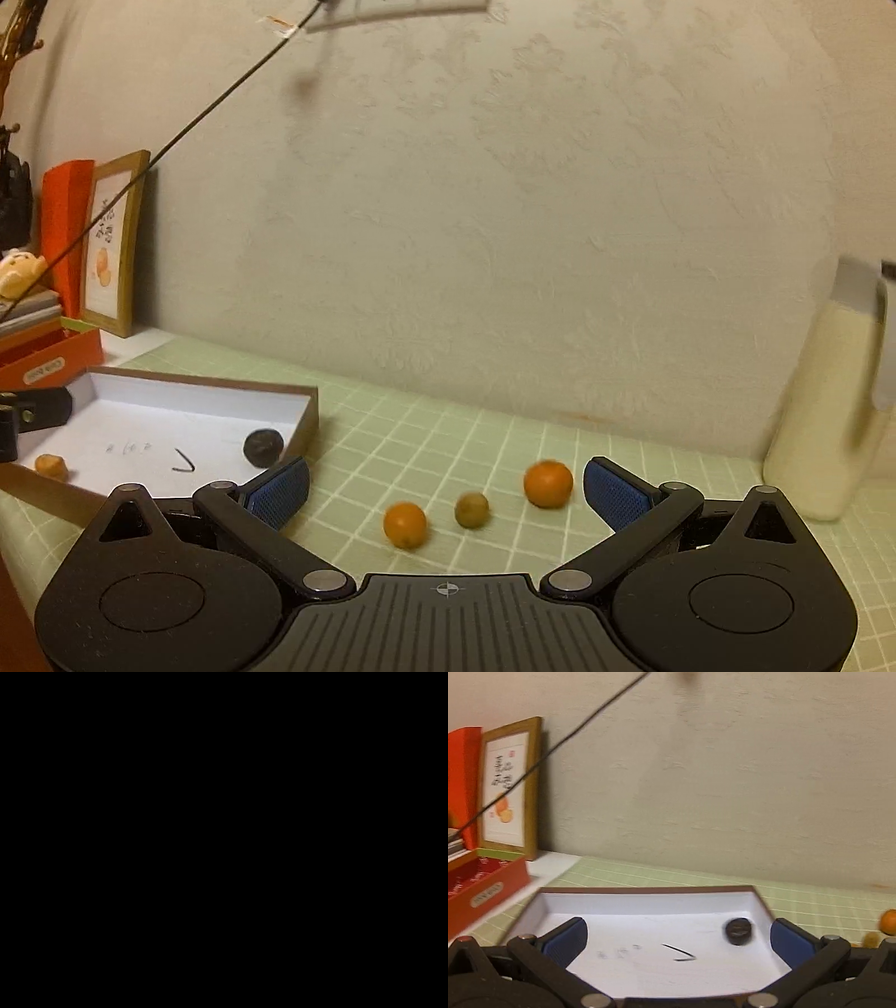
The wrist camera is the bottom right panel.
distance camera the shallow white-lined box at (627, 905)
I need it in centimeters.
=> approximately 41.1 cm
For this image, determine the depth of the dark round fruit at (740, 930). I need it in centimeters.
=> approximately 34.8 cm
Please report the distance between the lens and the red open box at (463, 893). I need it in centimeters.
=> approximately 33.8 cm
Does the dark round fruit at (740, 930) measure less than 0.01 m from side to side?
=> no
